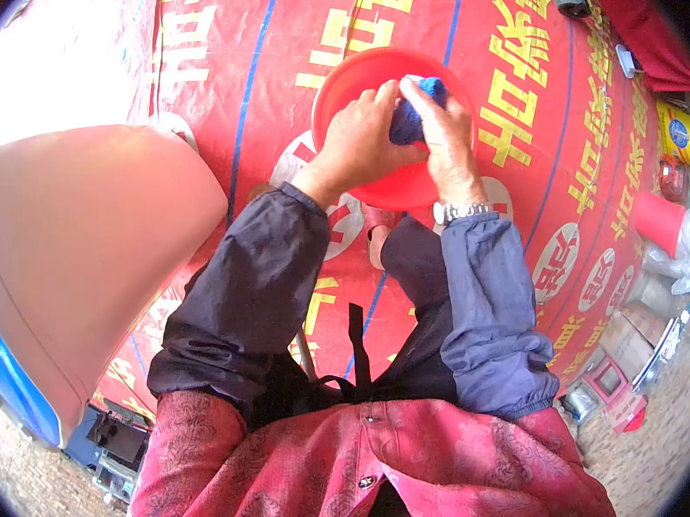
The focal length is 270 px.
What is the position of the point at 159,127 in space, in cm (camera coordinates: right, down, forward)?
(-54.6, -39.4, 57.6)

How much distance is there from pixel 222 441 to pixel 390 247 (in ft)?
1.79

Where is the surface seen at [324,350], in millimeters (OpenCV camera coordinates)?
(-79, 353, 981)

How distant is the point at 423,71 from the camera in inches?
14.14

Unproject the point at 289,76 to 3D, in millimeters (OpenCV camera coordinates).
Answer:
(-143, -484, 573)

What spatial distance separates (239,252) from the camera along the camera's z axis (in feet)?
0.68

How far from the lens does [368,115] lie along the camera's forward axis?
22.9 cm

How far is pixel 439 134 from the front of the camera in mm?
232

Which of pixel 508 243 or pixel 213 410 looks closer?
pixel 213 410

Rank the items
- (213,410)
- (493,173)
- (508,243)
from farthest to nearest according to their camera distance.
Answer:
(493,173)
(508,243)
(213,410)

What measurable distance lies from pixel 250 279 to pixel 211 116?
63.9 centimetres

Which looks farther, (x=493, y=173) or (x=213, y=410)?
(x=493, y=173)

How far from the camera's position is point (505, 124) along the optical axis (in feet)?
2.15

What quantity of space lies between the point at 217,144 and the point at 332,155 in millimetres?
576

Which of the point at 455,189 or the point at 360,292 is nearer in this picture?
the point at 455,189

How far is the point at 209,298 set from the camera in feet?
0.65

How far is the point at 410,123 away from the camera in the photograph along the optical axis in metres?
0.26

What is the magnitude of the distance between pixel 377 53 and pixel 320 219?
1.143 ft

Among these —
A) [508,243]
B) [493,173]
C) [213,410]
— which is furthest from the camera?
[493,173]

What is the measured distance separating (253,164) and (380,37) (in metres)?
0.51

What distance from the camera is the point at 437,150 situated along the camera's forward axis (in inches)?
9.43

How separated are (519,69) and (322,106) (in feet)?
2.45

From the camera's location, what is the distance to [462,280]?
24.1 centimetres
